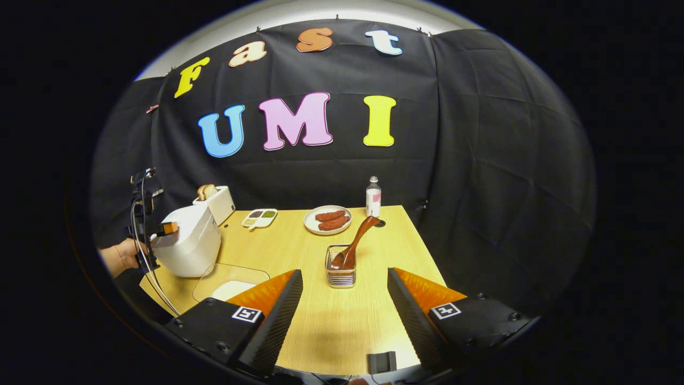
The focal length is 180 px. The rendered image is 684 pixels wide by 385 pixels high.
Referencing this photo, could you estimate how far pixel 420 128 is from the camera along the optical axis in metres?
0.811

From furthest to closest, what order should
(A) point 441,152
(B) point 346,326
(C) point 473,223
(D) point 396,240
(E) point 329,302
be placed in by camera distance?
(A) point 441,152
(C) point 473,223
(D) point 396,240
(E) point 329,302
(B) point 346,326

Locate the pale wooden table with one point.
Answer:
(332, 331)

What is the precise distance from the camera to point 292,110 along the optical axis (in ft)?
2.401

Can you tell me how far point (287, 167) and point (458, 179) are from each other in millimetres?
898

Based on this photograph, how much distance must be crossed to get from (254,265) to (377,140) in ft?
2.715

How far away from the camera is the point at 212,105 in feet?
2.106

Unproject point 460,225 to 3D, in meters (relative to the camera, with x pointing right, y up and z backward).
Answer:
(0.625, -0.172, -0.744)

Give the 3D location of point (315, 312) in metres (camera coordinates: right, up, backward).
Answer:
(-0.065, -0.312, -0.320)

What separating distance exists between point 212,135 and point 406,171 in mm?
1154

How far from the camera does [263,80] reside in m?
0.629

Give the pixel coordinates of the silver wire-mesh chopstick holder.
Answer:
[341, 276]

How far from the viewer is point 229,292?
322 mm

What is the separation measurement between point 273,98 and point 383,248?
909mm

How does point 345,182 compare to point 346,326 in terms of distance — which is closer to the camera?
point 346,326

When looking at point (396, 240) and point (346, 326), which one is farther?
point (396, 240)

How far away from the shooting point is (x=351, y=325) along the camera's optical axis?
0.920ft

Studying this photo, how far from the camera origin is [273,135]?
30.63 inches

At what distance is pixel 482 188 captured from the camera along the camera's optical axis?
23.74 inches
